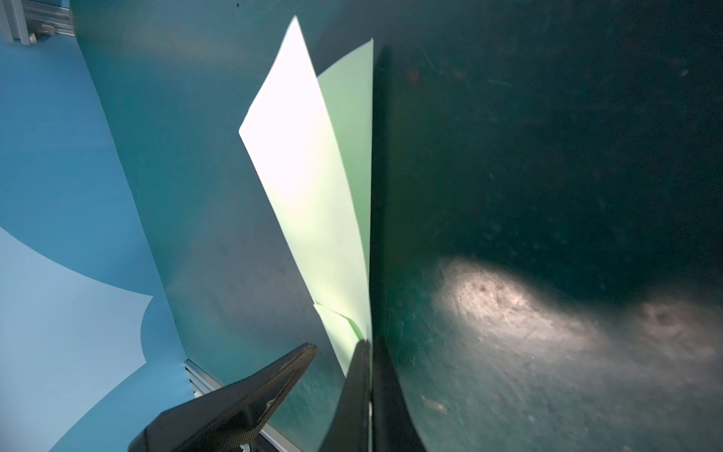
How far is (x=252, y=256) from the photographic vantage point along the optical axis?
24.4 cm

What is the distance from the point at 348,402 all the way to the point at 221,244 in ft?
0.893

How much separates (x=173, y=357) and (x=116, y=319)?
0.137m

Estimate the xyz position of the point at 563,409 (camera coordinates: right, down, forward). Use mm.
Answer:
(80, 75, 102)

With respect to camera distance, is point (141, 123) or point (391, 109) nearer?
point (391, 109)

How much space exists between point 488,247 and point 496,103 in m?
0.053

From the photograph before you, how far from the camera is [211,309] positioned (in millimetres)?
369

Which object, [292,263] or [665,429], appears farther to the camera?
[292,263]

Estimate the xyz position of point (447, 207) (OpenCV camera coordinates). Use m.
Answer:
(0.037, -0.001, 0.112)

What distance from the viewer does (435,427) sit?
148 mm

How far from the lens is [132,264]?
532 mm

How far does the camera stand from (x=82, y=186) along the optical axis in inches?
19.43

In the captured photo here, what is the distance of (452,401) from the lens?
0.136 meters

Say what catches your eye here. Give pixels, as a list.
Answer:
- green paper [313, 176]

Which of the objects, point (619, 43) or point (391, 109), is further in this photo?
point (391, 109)

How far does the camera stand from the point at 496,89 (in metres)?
0.091

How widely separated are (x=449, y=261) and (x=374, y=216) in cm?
4.5

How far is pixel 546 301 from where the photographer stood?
0.097 m
